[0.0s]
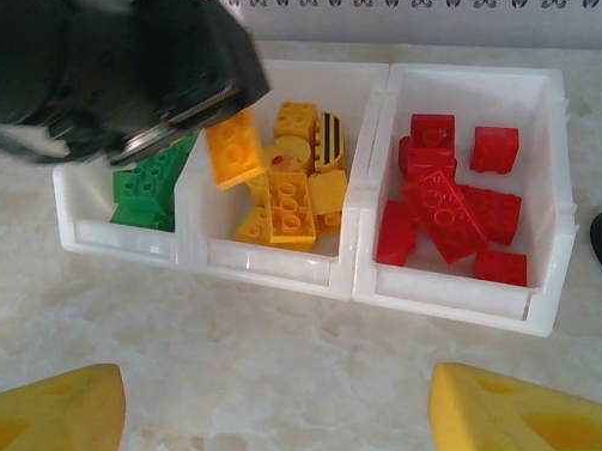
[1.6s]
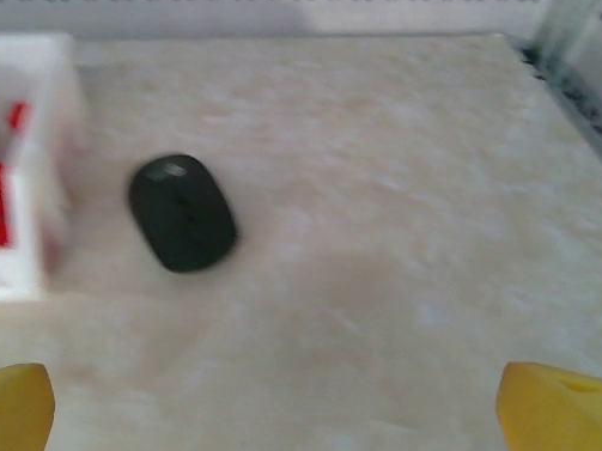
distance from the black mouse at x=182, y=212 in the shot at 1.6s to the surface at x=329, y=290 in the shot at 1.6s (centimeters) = 10.2
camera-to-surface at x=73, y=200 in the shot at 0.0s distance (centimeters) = 37.2
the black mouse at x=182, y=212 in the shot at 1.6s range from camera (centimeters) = 28.7
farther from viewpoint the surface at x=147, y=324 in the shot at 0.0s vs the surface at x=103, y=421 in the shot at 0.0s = surface at x=147, y=324 in the shot at 0.0s
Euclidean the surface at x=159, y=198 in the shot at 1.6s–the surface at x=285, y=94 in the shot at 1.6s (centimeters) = 17.7
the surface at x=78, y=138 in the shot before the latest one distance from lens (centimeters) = 18.3
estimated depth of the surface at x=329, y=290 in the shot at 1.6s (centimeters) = 29.1
